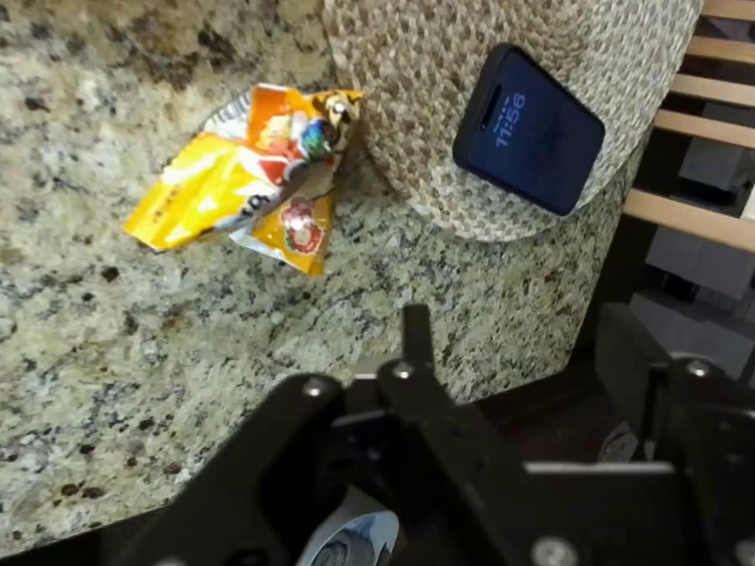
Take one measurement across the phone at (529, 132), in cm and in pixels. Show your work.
Actual size ≈ 7.3 cm
Endpoints: (503, 189), (555, 80)
Size in pixels = √((555 − 503)² + (189 − 80)²) = 121 px
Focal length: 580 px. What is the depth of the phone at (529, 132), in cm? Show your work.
Depth = focal length × actual size ÷ size in pixels = 580 × 7.3 ÷ 121 = 35.0 cm
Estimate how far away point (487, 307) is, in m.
0.428
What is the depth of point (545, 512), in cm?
7.5
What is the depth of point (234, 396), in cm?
29.6
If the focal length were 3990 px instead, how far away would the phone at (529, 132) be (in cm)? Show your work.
Depth = focal length × actual size ÷ size in pixels = 3990 × 7.3 ÷ 121 = 240.7 cm
